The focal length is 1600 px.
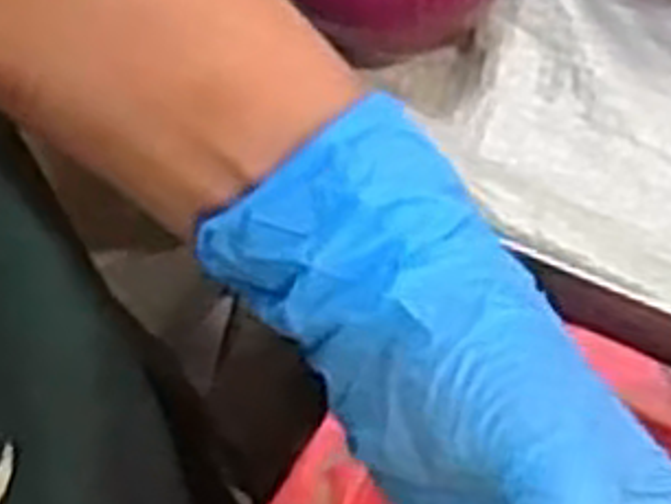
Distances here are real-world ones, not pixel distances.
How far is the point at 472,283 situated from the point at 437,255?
11 mm

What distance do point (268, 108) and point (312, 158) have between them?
0.017m

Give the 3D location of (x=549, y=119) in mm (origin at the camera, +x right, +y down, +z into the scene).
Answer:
(76, -47, 568)

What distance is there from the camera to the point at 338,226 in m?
0.360

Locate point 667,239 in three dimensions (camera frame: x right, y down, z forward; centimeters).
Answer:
(11.4, -0.4, 54.2)

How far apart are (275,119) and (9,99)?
0.224ft

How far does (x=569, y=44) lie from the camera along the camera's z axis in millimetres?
573

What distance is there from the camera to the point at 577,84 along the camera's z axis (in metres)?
0.569

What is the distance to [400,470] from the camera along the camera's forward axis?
36.2 cm

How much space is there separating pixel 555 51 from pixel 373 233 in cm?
23.9

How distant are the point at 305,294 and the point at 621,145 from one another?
0.230m

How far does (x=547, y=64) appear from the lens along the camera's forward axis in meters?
0.574

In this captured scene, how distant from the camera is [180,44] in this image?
0.377m

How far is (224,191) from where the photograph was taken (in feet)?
1.231

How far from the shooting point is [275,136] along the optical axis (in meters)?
0.373

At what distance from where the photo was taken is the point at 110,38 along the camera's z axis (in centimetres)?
38.0

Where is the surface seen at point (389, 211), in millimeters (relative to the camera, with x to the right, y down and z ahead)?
(12, -9, 359)
